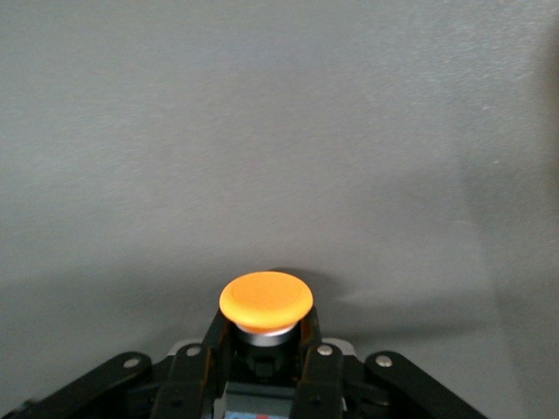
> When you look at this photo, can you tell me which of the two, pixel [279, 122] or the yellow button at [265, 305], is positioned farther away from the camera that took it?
pixel [279, 122]
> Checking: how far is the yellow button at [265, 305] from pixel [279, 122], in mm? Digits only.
85
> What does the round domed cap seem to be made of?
It seems to be made of smooth plastic.
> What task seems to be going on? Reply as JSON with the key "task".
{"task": "gripping or reaching for a round, button-like object"}
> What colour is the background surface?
Plain grey
